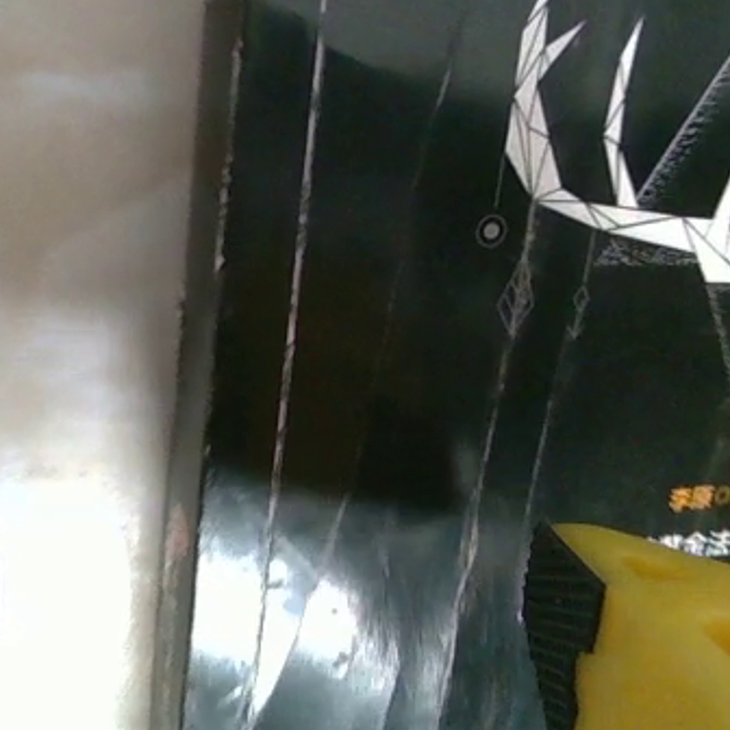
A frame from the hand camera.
Could you tell me how far to the left or right the black book at <552, 266> is from the fingers?
a. right 3.3 centimeters
b. left 3.3 centimeters
a

In the direction the fingers point, how far is the black book at <552, 266> ahead of the jaws?
1.9 centimeters

